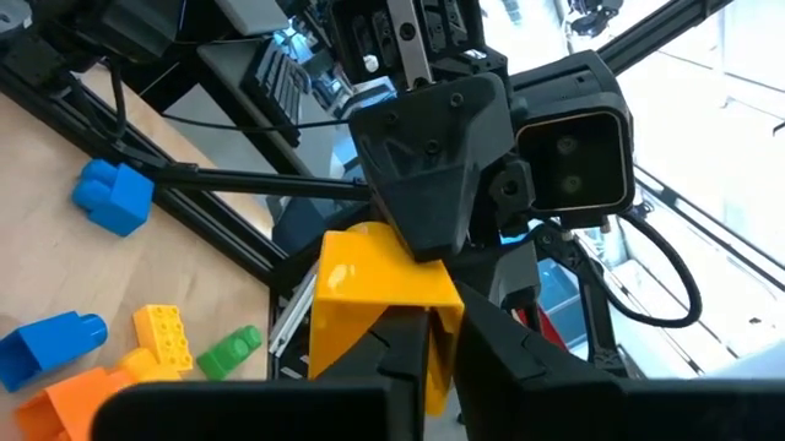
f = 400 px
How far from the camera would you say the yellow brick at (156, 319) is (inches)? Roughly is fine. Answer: 14
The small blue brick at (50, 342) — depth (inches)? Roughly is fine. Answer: 10
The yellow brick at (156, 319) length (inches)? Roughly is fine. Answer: 2
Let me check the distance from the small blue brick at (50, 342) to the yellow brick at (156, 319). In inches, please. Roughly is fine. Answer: 4
